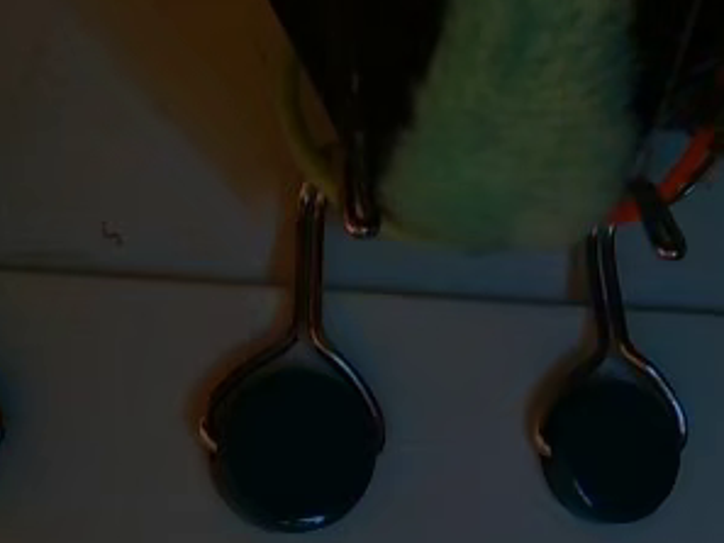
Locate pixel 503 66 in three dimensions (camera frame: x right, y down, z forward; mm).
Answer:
(11, -15, 72)

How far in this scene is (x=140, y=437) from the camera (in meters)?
0.11

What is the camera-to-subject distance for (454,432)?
0.407 feet

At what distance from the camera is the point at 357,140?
0.272 feet

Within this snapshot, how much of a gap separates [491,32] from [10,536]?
0.248ft

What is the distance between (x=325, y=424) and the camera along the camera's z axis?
0.383 ft

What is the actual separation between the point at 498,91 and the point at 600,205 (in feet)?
0.05

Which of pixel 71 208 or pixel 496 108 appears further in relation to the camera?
pixel 71 208

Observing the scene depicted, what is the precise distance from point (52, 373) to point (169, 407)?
0.045 feet

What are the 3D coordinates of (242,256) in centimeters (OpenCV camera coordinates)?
(-1.4, -0.2, 11.9)

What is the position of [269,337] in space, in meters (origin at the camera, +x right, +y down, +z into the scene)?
(-0.011, 0.008, 0.119)

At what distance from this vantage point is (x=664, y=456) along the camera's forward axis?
13.0cm

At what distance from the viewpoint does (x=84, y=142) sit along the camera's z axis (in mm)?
115

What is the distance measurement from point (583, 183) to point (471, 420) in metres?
0.05

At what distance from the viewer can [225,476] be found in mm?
113

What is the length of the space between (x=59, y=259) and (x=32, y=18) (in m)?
0.03

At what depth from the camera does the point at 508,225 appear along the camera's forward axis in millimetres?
84

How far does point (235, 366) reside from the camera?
117 mm

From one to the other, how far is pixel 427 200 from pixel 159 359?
4.5cm

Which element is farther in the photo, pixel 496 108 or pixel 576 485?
pixel 576 485

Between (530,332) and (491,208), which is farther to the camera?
(530,332)
